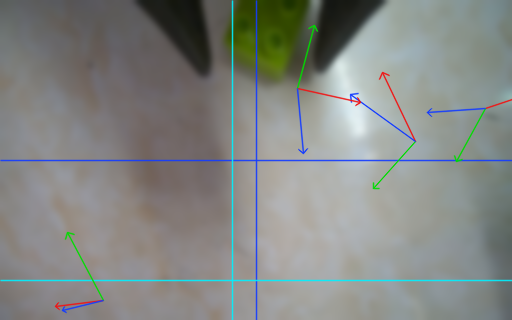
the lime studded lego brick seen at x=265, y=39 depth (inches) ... 3
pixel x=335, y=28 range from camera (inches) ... 3
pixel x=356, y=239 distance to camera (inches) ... 4
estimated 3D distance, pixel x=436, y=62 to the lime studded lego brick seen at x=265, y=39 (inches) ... 4
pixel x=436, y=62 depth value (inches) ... 4
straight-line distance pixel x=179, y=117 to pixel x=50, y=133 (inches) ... 4
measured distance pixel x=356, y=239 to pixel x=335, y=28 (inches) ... 4
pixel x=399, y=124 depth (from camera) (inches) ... 4
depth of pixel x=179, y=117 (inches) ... 4
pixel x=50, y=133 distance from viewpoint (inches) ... 5
